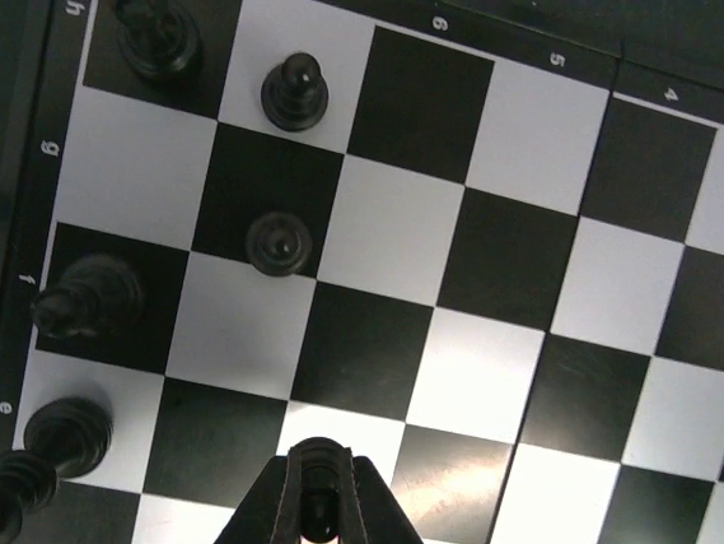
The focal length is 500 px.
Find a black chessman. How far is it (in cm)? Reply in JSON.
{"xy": [159, 37], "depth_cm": 10.2}
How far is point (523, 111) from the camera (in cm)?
12.5
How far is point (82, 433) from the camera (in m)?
0.114
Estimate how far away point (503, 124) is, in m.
0.125
